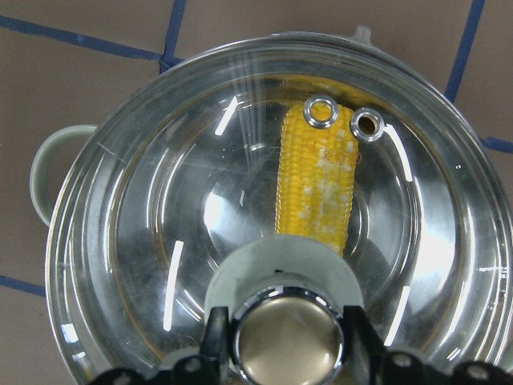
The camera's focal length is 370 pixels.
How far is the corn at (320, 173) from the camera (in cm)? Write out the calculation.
Actual size ≈ 5.0 cm
Opposite edges: (278, 167), (354, 178)
Apparent size = sqrt((354 - 278)^2 + (178 - 167)^2) = 77 px
Depth = focal length * actual size / apparent size = 370 * 5.0 / 77 = 24.0 cm
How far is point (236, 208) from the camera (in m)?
0.297
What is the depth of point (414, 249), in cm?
25.0
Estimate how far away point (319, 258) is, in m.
0.163
